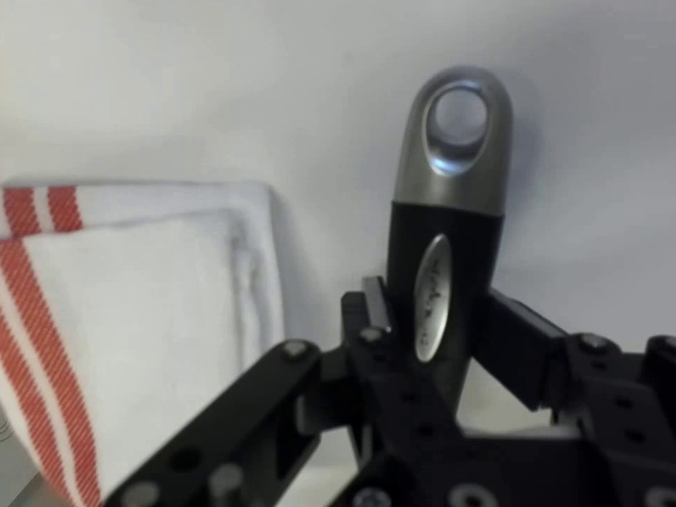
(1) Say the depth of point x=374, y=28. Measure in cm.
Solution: About 14.8 cm
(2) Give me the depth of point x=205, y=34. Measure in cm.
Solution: About 15.9 cm
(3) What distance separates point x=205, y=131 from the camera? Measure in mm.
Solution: About 176 mm
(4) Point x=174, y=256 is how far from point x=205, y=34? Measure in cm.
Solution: About 7.1 cm
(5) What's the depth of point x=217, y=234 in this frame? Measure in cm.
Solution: About 17.0 cm
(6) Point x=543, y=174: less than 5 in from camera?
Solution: No
